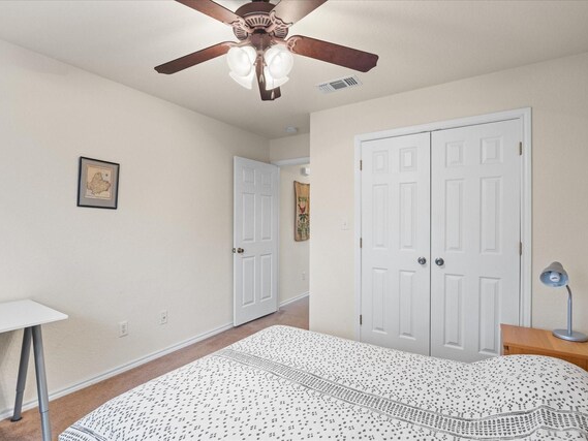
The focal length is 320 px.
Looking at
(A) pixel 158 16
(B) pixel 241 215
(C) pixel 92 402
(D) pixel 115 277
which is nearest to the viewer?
(A) pixel 158 16

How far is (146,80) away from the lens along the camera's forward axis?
8.52 feet

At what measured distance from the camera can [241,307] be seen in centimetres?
390

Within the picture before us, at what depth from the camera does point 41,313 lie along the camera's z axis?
1.81 meters

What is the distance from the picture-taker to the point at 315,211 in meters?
3.35

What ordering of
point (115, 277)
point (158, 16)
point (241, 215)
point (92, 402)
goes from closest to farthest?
point (158, 16) → point (92, 402) → point (115, 277) → point (241, 215)

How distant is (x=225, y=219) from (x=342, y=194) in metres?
1.43

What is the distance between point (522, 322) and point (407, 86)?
206 cm

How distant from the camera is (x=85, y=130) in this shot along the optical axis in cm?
244

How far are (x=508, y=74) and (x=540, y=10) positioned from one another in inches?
29.8

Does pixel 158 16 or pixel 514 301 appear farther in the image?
pixel 514 301

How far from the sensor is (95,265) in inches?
99.0

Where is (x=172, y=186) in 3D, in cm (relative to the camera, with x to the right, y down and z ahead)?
(-121, -34, 313)

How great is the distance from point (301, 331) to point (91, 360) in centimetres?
172

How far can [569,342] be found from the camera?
2076 mm

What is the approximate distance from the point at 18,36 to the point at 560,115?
3.69m

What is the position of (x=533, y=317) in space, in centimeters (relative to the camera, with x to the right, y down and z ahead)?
(174, 71, 243)

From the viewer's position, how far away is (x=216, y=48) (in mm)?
1597

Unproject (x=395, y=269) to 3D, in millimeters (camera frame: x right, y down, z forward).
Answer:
(908, 438, 2950)

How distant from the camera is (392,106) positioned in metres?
2.99

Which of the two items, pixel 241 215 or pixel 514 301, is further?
pixel 241 215

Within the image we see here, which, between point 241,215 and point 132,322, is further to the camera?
point 241,215

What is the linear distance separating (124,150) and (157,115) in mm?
497
